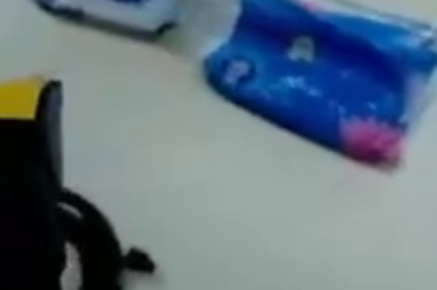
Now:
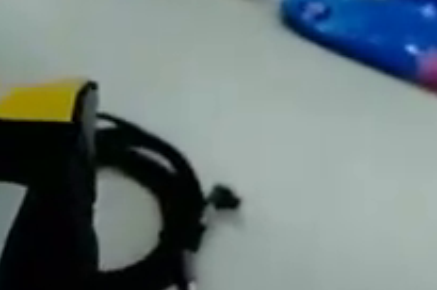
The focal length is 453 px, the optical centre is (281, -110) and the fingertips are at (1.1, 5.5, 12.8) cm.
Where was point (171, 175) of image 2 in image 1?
[92, 234]
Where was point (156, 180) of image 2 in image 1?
[79, 237]
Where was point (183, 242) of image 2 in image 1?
out of view
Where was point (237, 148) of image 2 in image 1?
[157, 210]
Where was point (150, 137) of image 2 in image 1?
[73, 196]
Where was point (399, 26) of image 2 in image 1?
[325, 91]
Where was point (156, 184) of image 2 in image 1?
[79, 241]
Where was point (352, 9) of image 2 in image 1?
[277, 71]
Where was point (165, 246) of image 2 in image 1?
out of view
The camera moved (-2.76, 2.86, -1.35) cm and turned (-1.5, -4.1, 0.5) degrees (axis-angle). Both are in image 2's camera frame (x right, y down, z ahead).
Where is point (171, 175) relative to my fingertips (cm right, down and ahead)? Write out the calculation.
Match in image 1: (92, 234)
Lens distortion: too large to triangulate
Depth by eye ~ 19.0 cm
Right of the camera ~ -5.5 cm
Down from the camera ~ 14.4 cm
From the fingertips = (right, down, depth) - fingertips = (-5.5, 14.4, 19.0) - (1.1, 5.5, 12.8) = (-6.6, 8.9, 6.2) cm
Would the fingertips close on that exact spot? no
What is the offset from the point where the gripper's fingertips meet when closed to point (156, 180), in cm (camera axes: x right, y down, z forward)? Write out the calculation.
Match in image 1: (79, 237)
Lens distortion: too large to triangulate
Depth by eye ~ 18.9 cm
Right of the camera ~ -6.3 cm
Down from the camera ~ 14.7 cm
From the fingertips = (right, down, depth) - fingertips = (-6.3, 14.7, 18.9) - (1.1, 5.5, 12.8) = (-7.4, 9.2, 6.1) cm
Would the fingertips close on that exact spot? no
